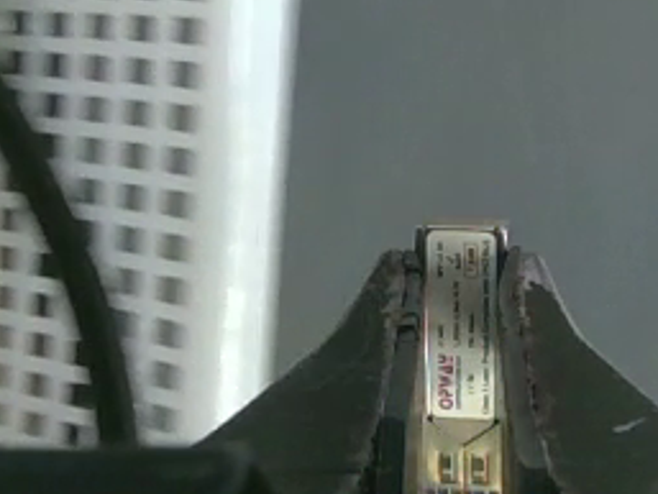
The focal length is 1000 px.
- farther object (the point at (116, 57) | the point at (613, 408)): point at (116, 57)
- distance from camera to the point at (418, 336) (m): 0.11
- measured distance the point at (139, 275) to the point at (600, 236) (m): 0.27
- Euclidean distance the point at (418, 336) to the point at (116, 57) (m): 0.16
- camera range to the point at (462, 426) (m): 0.13
